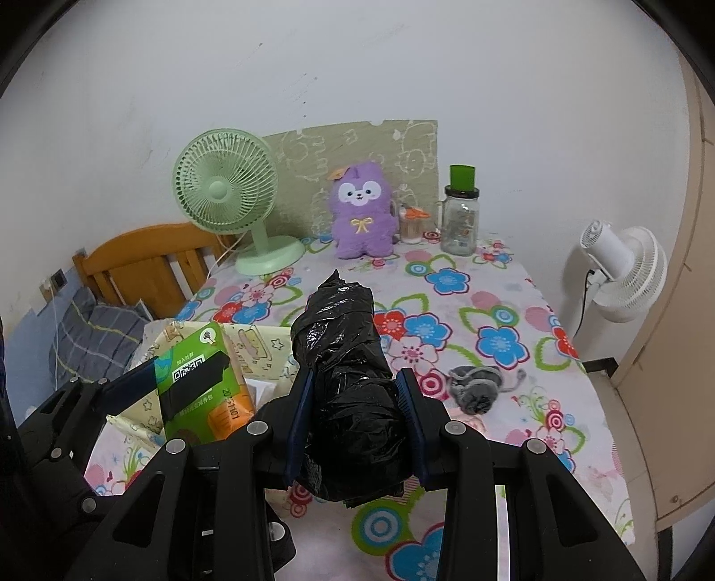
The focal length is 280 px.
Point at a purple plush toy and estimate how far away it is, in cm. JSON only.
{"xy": [362, 209], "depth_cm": 54.0}
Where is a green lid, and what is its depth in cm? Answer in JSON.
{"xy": [462, 178], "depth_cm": 45.9}
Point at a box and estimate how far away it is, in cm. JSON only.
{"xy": [264, 344], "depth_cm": 28.1}
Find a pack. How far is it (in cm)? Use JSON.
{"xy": [196, 380], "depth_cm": 12.2}
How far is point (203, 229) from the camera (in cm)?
48.4
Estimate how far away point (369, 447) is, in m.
0.086
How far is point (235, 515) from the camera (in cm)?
4.4
